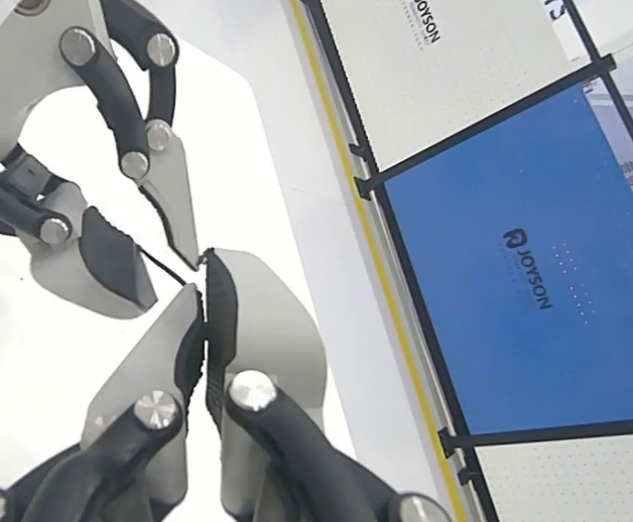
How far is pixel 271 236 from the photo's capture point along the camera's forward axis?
58.5cm

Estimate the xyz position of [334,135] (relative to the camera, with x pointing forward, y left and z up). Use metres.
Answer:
(2.635, -0.079, 0.686)

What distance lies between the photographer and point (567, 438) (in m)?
2.076

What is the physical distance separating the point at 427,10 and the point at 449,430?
2161 millimetres

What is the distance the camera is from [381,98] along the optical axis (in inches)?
108.44

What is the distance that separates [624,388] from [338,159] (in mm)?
1589

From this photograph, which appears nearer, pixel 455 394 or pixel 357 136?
pixel 455 394

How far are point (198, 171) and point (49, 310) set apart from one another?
0.254 meters

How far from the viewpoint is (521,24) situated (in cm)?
242.5

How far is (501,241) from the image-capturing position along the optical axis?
241.1cm

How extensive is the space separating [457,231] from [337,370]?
3.462ft

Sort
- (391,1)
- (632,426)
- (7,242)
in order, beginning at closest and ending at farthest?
(7,242)
(632,426)
(391,1)

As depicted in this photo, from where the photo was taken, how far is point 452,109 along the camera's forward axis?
8.389 feet

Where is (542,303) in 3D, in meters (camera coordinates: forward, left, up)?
(2.294, -0.970, -0.198)

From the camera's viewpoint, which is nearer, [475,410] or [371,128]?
[475,410]

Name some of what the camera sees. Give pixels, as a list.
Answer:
- zip tie (173, 274)

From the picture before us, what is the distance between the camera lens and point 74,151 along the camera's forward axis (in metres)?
0.364

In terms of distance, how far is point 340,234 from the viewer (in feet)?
7.546
